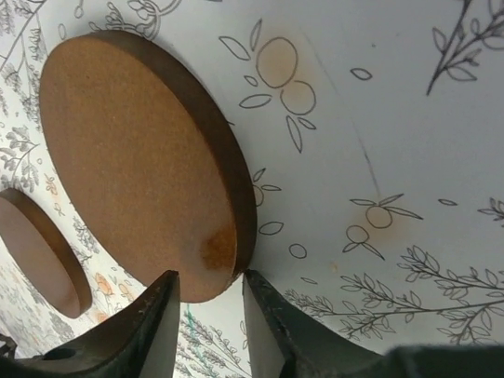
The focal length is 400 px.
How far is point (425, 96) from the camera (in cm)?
8.1
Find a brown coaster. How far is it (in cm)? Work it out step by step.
Position in the image: (142, 144)
Opposite edges: (68, 40), (230, 283)
Span in the image = √((230 − 68)² + (283 − 40)²) = 292 px
Real span ≈ 10.0 cm
Depth = focal length × real span / span in the image = 400 × 10.0 / 292 = 13.7 cm
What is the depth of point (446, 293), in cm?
10.1
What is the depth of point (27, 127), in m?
0.215
